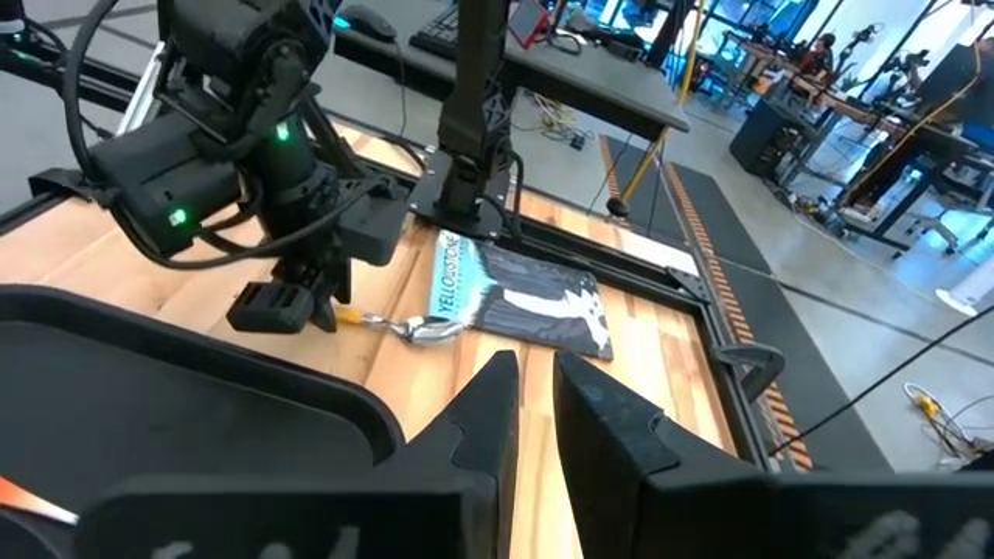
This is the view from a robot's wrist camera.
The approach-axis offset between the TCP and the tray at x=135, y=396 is 0.21 meters.
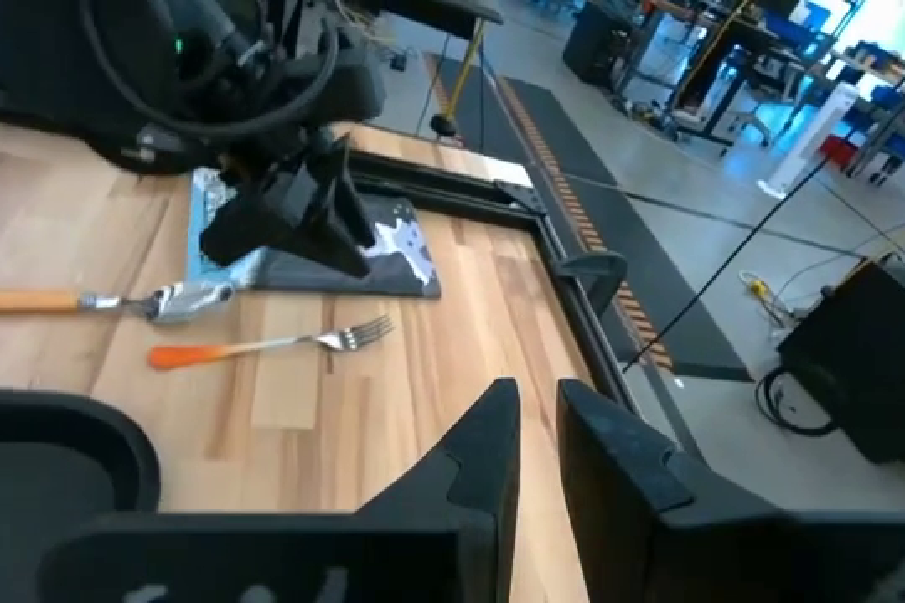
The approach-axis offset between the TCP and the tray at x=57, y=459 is 0.15 meters.
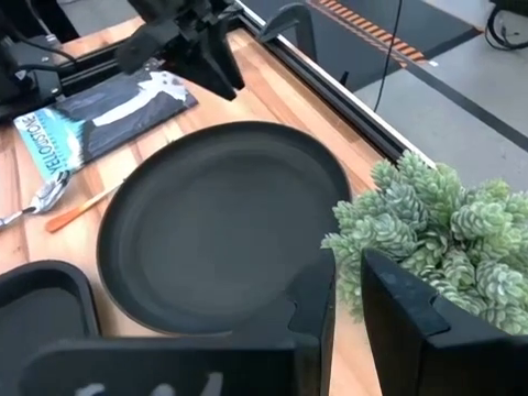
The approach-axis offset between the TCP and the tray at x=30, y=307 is 0.19 meters.
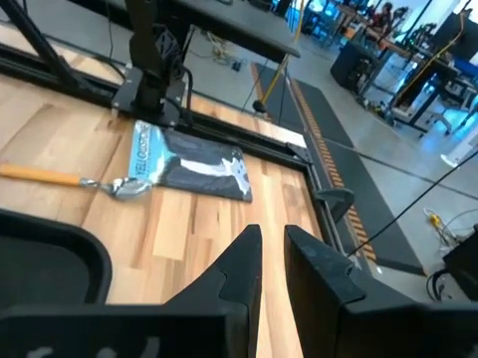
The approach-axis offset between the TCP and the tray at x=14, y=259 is 0.20 meters.
